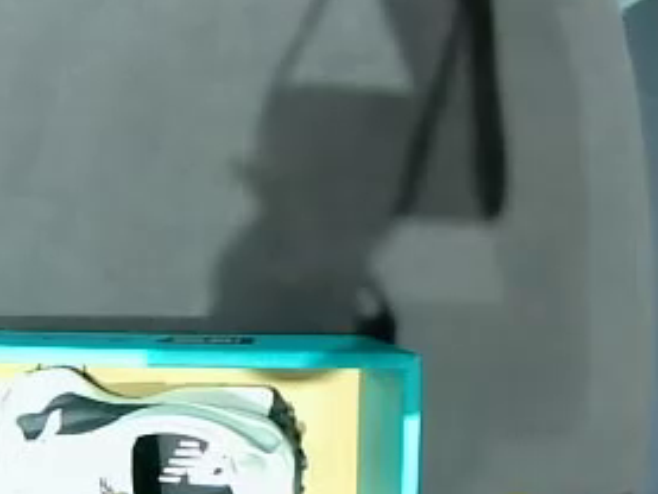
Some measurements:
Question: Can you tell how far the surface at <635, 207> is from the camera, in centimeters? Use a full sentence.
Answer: The surface at <635, 207> lies at roughly 40.7cm from the camera.

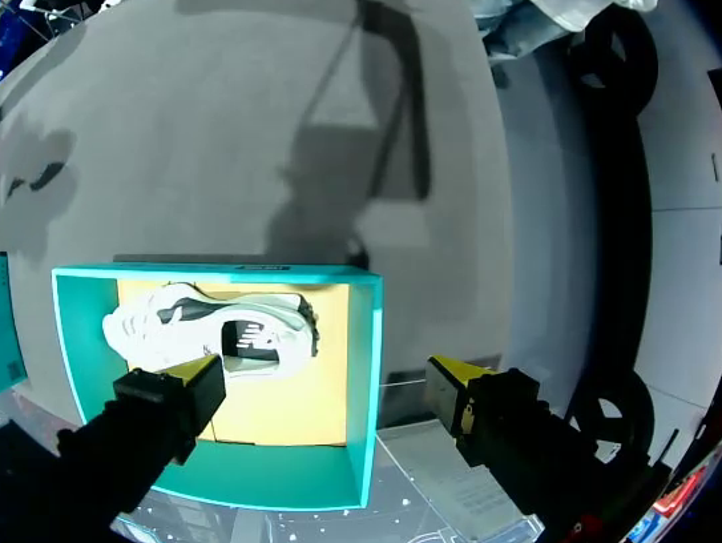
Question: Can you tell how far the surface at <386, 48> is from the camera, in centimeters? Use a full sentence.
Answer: The surface at <386, 48> lies at roughly 35.5cm from the camera.

